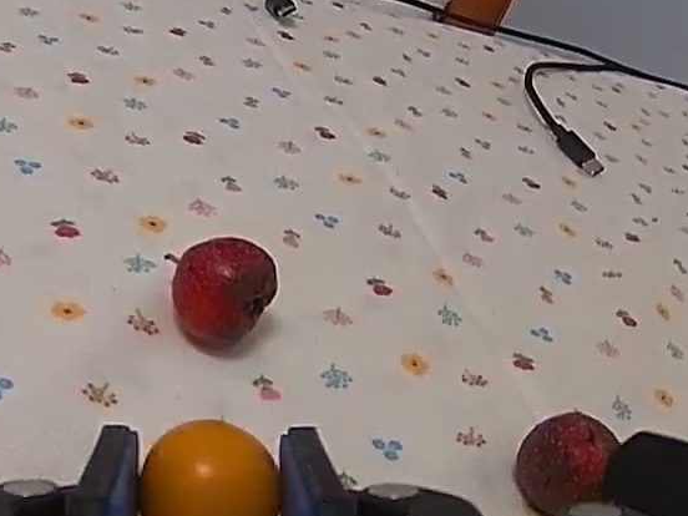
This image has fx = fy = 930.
Which side edge, left or right, could the orange fruit seen at (x=206, y=480) reach with the shorter sideways trip?
A. right B. left
=> B
A helper must lay a rope straight from the camera to one object. Which requires the shortest rope, the orange fruit seen at (x=206, y=480) or the small red fruit seen at (x=226, y=278)?
A. the small red fruit B. the orange fruit
=> B
From which side should air be blown at the orange fruit seen at (x=206, y=480) to move it away from the photo's middle, left or right?
A. left B. right
=> B
Moving straight at a fixed speed, which of the orange fruit seen at (x=206, y=480) or the small red fruit seen at (x=226, y=278) would take the camera fewer seconds to touch?
A. the small red fruit B. the orange fruit
=> B
If a hand at the photo's centre retreats from the small red fruit seen at (x=226, y=278), does it go right or left?
A. left B. right
=> B
